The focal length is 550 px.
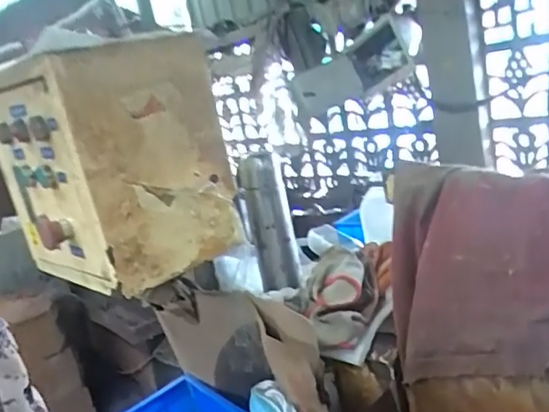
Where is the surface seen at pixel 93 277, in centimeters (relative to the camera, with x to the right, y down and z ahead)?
(-22.7, 9.0, 70.7)

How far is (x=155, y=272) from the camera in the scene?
68.6 centimetres

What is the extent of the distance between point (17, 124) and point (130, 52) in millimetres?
181

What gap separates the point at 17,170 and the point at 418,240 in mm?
548

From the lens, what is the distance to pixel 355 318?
2.317 feet

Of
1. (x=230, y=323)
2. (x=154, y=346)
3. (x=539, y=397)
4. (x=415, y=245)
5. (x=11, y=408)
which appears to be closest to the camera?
(x=11, y=408)

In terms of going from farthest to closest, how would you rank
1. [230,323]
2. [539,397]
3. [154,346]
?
[154,346], [230,323], [539,397]

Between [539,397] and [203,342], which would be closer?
[539,397]

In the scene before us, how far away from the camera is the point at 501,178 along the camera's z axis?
2.063 ft

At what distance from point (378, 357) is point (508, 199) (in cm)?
25.4

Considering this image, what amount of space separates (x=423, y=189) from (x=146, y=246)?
34.7 centimetres

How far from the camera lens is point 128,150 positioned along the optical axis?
637mm

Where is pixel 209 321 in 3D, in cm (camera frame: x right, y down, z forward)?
(-10.3, 18.5, 88.4)

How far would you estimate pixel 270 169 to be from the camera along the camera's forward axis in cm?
85.2

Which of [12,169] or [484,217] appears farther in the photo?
[12,169]

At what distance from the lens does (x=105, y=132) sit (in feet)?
2.082

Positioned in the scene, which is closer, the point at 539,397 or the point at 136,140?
the point at 539,397

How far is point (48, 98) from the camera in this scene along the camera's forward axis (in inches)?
24.32

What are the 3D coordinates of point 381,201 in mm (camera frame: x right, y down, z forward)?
(178, -8, 909)

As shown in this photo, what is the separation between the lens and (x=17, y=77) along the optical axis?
2.240 ft

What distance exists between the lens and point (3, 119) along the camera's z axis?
0.740m

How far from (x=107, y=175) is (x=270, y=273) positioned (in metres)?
0.337

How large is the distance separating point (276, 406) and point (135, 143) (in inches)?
16.85
